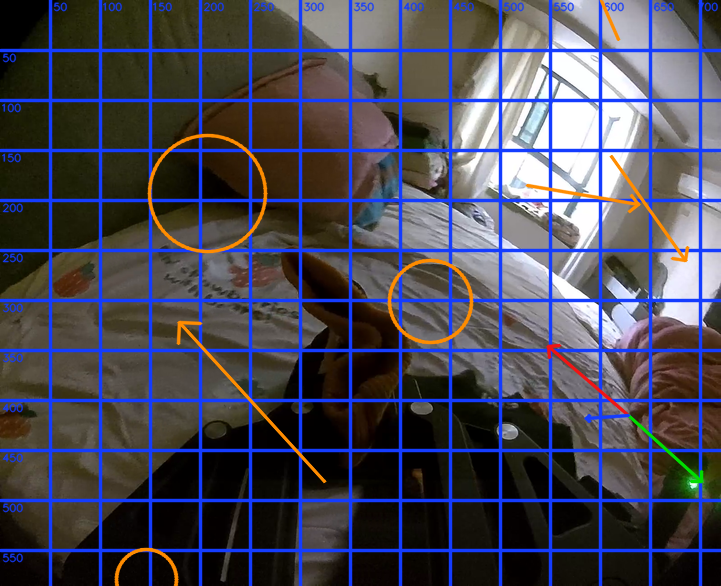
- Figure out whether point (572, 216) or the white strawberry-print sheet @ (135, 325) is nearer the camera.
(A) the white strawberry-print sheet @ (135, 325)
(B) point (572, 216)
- (A)
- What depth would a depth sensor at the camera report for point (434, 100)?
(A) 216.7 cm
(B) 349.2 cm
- (A)
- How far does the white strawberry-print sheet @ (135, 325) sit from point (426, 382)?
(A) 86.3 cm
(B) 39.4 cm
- (B)
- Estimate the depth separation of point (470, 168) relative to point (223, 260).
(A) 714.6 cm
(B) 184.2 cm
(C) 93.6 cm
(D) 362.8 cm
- (B)
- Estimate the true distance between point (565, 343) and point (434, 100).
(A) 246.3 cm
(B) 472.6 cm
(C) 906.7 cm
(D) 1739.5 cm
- (A)
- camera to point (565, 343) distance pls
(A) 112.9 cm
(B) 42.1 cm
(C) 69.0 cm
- (C)
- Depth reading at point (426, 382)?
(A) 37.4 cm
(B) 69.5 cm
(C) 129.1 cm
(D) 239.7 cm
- (A)
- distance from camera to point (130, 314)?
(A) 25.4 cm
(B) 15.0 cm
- (A)
